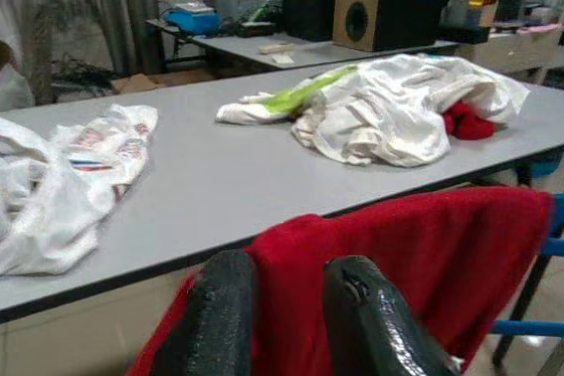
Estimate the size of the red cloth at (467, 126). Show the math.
True size ≈ 7.4 cm
Opposite edges: (447, 111), (483, 138)
Apparent size = √((483 - 447)² + (138 - 111)²) = 45 px
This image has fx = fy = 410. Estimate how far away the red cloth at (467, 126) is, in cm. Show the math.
Depth = focal length × true size / apparent size = 410 × 7.4 / 45 = 67.4 cm
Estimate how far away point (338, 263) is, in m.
0.08
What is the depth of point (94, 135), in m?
0.59
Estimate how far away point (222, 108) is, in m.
0.75
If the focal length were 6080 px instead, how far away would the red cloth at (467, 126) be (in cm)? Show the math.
Depth = focal length × true size / apparent size = 6080 × 7.4 / 45 = 999.8 cm
